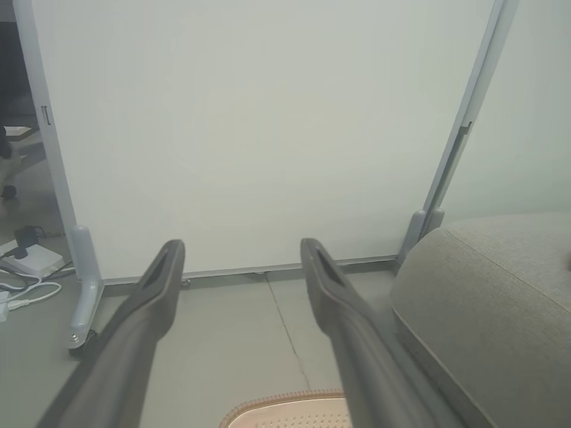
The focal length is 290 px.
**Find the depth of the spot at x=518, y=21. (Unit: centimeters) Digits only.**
74.5

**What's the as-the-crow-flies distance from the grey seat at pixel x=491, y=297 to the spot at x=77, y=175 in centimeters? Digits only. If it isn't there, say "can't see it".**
80.4

